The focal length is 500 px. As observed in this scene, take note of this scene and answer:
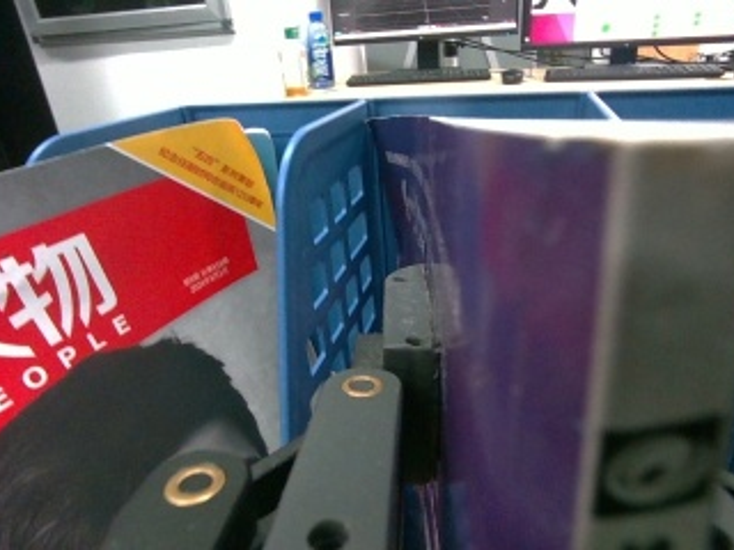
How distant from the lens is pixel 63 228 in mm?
157

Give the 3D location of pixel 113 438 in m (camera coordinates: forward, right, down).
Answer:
(0.165, -0.081, 0.053)

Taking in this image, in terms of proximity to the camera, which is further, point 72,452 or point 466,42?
point 466,42

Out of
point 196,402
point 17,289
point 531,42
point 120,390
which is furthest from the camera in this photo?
point 531,42

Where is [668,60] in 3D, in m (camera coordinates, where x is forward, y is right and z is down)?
(1.377, 0.878, -0.625)

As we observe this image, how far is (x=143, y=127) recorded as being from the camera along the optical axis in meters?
0.193

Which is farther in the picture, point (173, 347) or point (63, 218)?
point (173, 347)

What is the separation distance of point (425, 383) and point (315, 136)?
0.281 ft

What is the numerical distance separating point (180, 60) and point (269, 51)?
0.262 meters

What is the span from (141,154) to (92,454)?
9.7 centimetres

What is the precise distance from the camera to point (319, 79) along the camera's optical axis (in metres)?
1.464

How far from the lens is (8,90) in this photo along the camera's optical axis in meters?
1.295

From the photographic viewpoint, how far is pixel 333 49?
5.269 feet

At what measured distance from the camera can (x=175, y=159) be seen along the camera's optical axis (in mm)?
180

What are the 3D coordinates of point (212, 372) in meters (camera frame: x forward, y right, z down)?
(0.199, -0.060, 0.038)

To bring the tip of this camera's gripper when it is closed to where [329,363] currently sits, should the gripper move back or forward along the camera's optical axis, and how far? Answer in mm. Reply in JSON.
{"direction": "forward", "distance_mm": 52}

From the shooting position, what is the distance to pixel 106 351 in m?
0.168

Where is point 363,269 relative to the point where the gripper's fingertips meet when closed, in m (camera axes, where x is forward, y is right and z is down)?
(0.085, -0.018, -0.009)

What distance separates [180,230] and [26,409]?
0.238ft

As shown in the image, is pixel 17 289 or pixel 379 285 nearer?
pixel 17 289

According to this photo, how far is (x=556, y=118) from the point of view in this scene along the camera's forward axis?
180 mm

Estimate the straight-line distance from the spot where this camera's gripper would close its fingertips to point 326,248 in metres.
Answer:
0.057

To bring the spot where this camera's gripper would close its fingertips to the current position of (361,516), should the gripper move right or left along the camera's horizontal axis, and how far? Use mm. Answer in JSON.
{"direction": "left", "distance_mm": 18}

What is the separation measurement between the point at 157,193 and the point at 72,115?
5.443 ft

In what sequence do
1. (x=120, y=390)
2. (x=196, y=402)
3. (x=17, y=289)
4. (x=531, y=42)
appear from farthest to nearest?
(x=531, y=42)
(x=196, y=402)
(x=120, y=390)
(x=17, y=289)

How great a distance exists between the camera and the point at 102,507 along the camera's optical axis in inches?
6.23

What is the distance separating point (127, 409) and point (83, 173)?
0.253ft
